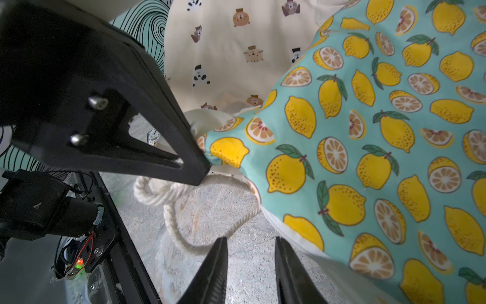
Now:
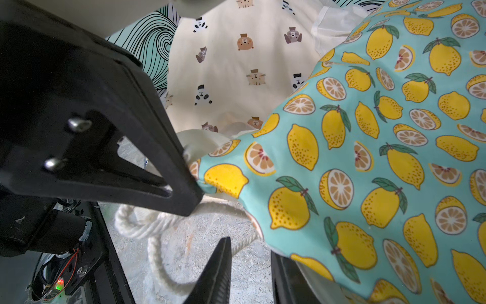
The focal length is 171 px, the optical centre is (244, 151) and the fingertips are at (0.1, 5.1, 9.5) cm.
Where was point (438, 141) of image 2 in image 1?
[433, 106]
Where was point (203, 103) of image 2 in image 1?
[201, 83]
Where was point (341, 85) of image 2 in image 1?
[338, 53]
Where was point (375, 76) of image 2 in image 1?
[375, 42]
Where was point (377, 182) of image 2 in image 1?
[367, 148]
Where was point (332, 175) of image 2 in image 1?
[328, 142]
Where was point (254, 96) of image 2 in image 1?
[253, 74]
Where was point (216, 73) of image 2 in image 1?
[212, 52]
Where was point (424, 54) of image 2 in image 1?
[427, 14]
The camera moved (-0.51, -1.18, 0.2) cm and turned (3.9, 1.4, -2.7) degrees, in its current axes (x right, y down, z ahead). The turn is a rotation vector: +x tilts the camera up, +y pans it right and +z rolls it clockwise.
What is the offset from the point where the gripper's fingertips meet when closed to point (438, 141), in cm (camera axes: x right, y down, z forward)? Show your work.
Match in image 1: (433, 106)
Lens distortion: small, but non-square pixels can throw off triangulation
Depth by eye ≈ 13.0 cm
Right of the camera ≈ 14.9 cm
Down from the camera ≈ -0.7 cm
From the fingertips = (right, down, depth) − fingertips = (14.9, -0.7, 13.0) − (0.1, 5.1, 9.5) = (14.8, -5.8, 3.5) cm
Between the fingers? no
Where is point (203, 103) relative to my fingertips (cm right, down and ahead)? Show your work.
Match in image 1: (201, 83)
Lens distortion: small
Corrected for the turn = (201, 83) rotated by (-3.9, -1.4, 2.7) degrees = (201, 94)
Disparity in y = 94 − 103 = -9 px, too small to triangulate
Depth by eye ≈ 27.7 cm
Right of the camera ≈ -6.6 cm
Down from the camera ≈ -7.3 cm
From the fingertips = (right, down, depth) − fingertips = (-6.6, -7.3, 27.7) − (0.1, 5.1, 9.5) = (-6.7, -12.4, 18.2) cm
Between the fingers? no
